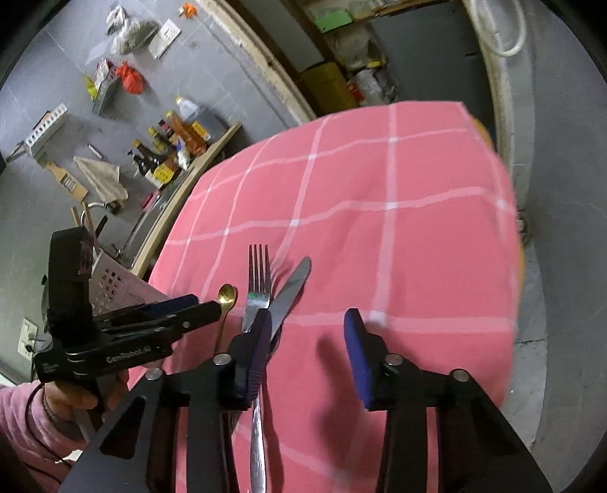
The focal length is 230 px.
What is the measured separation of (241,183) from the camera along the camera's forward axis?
318 millimetres

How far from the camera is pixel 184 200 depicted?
1.980 ft

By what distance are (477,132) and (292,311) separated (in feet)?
0.85

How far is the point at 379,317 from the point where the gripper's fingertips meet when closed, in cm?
4.5

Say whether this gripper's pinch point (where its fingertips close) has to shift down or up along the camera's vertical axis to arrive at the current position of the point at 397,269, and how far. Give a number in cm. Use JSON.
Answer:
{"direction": "up", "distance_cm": 2.8}

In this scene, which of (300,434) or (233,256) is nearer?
(300,434)

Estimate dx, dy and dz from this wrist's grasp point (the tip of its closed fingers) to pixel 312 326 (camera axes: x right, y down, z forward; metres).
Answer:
(0.005, 0.013, 0.031)

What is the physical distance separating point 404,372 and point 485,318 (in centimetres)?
7.5

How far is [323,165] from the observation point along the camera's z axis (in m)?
0.26

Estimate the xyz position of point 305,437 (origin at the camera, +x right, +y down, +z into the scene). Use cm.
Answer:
(0.0, 11.5, 11.5)

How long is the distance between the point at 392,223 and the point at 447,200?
0.05 metres

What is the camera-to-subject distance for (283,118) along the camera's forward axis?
28.98 inches

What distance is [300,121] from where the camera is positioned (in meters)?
0.74

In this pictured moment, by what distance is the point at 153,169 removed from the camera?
790 mm

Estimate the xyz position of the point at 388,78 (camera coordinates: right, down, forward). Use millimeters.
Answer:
(564, -1196, 1152)

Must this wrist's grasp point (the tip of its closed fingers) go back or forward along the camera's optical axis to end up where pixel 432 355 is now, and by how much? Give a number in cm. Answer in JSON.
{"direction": "back", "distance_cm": 2.3}

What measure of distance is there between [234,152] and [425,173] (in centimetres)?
92.2

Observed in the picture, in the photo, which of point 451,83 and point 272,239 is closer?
point 272,239

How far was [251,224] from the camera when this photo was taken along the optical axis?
0.880ft

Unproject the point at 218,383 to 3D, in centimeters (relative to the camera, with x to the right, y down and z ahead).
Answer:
(-2.9, 4.3, 6.6)

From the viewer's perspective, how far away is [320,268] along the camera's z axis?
185mm

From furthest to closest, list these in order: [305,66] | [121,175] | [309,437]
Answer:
[305,66] > [121,175] > [309,437]

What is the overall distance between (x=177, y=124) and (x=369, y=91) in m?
1.23

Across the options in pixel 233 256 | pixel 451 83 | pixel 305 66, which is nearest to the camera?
pixel 233 256

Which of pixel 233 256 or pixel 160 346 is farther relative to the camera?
pixel 233 256

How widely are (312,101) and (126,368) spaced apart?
0.96 m

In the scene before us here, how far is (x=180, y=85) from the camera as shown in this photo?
630mm
